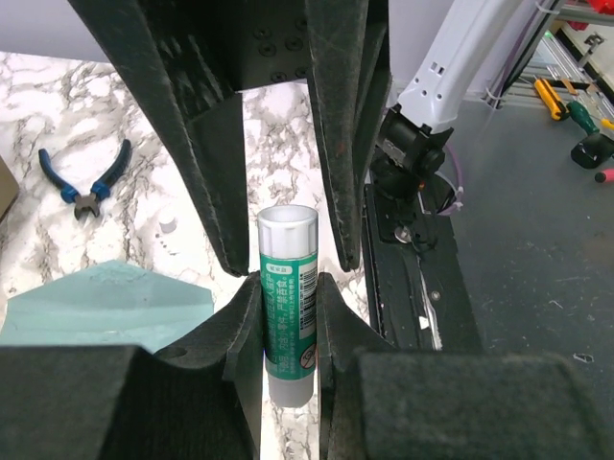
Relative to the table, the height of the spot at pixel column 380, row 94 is 34.7 centimeters.
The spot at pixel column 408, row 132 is 13.8 centimeters above the table.
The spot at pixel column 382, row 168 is 4.5 centimeters above the table.
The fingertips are 29.4 centimeters off the table.
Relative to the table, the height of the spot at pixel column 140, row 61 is 36.8 centimeters.
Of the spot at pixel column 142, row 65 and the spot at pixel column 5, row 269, the spot at pixel column 142, row 65 is higher.
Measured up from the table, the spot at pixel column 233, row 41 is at 35.4 centimeters.
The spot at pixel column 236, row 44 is 35.3 centimeters above the table.
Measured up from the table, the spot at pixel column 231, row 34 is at 35.7 centimeters.
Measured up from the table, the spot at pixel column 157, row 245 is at 0.0 centimeters.
